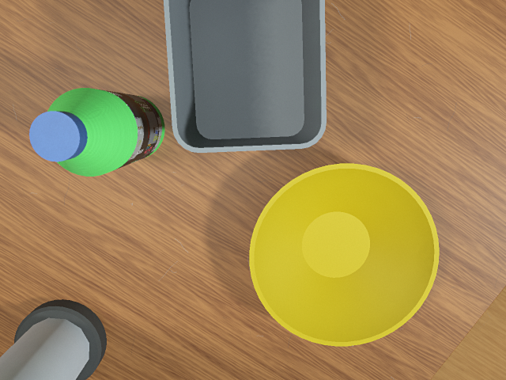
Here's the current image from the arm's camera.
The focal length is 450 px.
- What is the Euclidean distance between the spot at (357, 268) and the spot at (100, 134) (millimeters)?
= 293
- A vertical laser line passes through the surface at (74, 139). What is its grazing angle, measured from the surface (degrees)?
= 89
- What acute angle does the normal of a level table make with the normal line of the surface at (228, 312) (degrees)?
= 0
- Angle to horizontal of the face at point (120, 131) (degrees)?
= 63
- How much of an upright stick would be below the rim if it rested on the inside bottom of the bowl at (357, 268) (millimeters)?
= 42
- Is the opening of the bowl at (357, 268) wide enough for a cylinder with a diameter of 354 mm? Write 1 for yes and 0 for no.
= 0
